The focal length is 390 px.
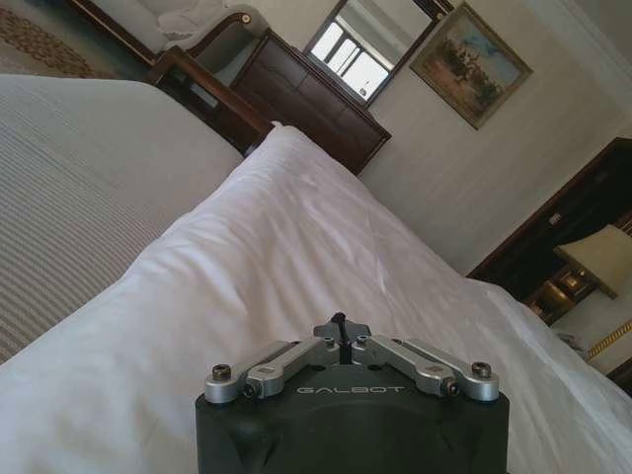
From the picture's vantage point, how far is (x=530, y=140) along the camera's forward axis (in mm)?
3357

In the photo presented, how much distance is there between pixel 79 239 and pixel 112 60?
269.1 cm

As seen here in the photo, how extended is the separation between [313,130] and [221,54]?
0.846 meters

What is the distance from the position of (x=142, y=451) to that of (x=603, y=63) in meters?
4.101

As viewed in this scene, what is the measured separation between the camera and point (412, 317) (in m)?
0.674

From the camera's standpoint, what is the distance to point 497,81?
3.192 meters

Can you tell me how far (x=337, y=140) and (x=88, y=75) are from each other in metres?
1.645

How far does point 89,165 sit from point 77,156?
25mm

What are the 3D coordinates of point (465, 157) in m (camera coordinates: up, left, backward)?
(0.739, -1.304, -3.422)

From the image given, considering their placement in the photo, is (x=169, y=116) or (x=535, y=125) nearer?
(x=169, y=116)

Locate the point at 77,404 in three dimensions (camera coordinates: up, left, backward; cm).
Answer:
(-8.6, 12.7, -20.3)

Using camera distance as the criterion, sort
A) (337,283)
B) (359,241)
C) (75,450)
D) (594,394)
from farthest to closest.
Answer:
1. (594,394)
2. (359,241)
3. (337,283)
4. (75,450)

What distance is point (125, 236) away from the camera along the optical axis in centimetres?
61.4

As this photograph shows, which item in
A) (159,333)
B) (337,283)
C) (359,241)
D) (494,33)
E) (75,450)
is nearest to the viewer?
(75,450)

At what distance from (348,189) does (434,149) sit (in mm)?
2466

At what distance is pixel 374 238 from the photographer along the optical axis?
918 millimetres

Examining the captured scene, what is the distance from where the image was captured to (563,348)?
154.3cm

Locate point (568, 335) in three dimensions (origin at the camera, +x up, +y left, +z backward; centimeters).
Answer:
(-54.3, -144.5, -222.6)

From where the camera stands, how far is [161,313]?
29.2cm

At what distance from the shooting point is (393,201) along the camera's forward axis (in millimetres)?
3578

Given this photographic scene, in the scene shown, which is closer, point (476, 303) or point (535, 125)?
point (476, 303)

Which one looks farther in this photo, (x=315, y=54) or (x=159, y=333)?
(x=315, y=54)

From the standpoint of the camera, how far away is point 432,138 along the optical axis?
11.077 feet
